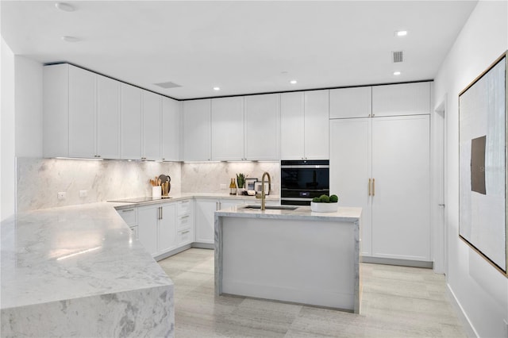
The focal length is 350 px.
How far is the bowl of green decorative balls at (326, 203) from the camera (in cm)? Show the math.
Opposite edges: (310, 203), (337, 203)
Physical span ≈ 27.1 cm
Span in the image = 337 − 310 = 27 px
Depth = focal length × physical span / span in the image = 350 × 27.1 / 27 = 351.3 cm
